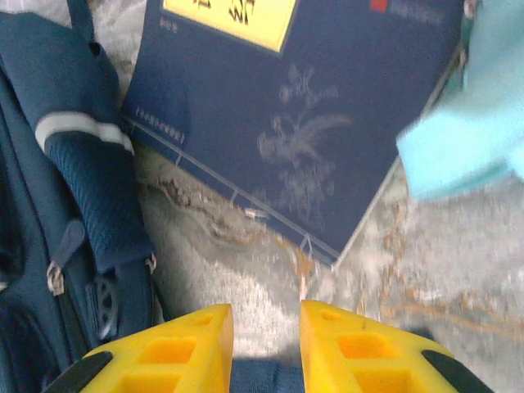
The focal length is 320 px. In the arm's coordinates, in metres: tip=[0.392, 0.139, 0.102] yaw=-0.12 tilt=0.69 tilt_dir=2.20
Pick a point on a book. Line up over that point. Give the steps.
Book: pixel (303, 106)
Where the gripper would land: (344, 269)
Gap right in the picture ≈ -0.014 m
Gap up in the picture ≈ 0.084 m
Picture right, in the arm's axes = (cos(yaw), sin(yaw)) = (cos(-0.12), sin(-0.12)) = (0.993, -0.120)
Picture up, in the arm's axes = (-sin(yaw), cos(yaw)) = (0.120, 0.993)
Move = gap right × picture right + gap up × picture up = -0.014 × (0.993, -0.120) + 0.084 × (0.120, 0.993) = (-0.004, 0.085) m
New position = tip + move = (0.392, 0.139) + (-0.004, 0.085) = (0.388, 0.224) m
Distance to move = √((-0.004)² + 0.085²) = 0.085 m
Lined up to begin with (within 0.02 m)? 0.085 ≥ 0.02, so no
